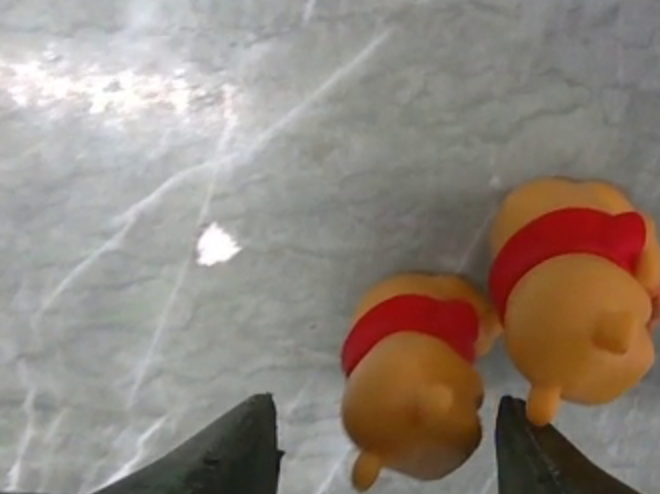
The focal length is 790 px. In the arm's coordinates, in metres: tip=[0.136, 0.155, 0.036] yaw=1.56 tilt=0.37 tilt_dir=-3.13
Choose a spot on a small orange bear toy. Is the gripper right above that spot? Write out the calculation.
Small orange bear toy: at (423, 329)
Going straight down, the gripper lands at: (384, 416)
Error right in the picture ≈ 0.007 m
Error up in the picture ≈ 0.015 m
Picture right, in the arm's axes = (cos(yaw), sin(yaw)) = (cos(1.56), sin(1.56)) = (0.011, 1.000)
Picture up, in the arm's axes = (-sin(yaw), cos(yaw)) = (-1.000, 0.011)
Move = error right × picture right + error up × picture up = 0.007 × (0.011, 1.000) + 0.015 × (-1.000, 0.011) = (-0.015, 0.007) m
Goal = tip + move = (0.136, 0.155) + (-0.015, 0.007) = (0.121, 0.162) m
Distance to move = √((-0.015)² + 0.007²) = 0.017 m
Lined up (within 0.02 m)? 0.017 < 0.02, so yes
